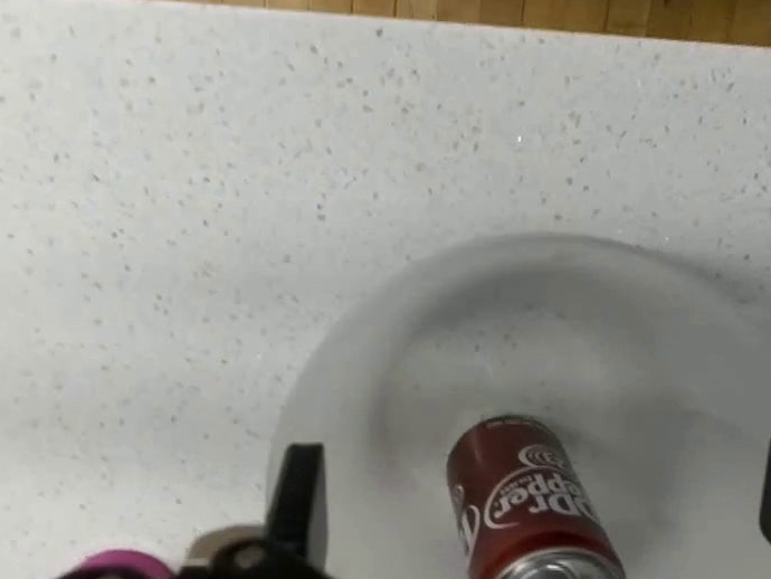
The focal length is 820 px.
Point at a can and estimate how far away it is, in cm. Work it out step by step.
Position in the image: (524, 489)
Edges: (465, 548), (599, 520)
Span in the image = sqrt((599 - 465)^2 + (548 - 520)^2) = 137 px
Real span: about 5.0 cm
Depth = focal length * real span / span in the image = 820 * 5.0 / 137 = 29.9 cm
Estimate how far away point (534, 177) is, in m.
0.340
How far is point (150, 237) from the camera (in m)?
0.344
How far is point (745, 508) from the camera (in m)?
0.387
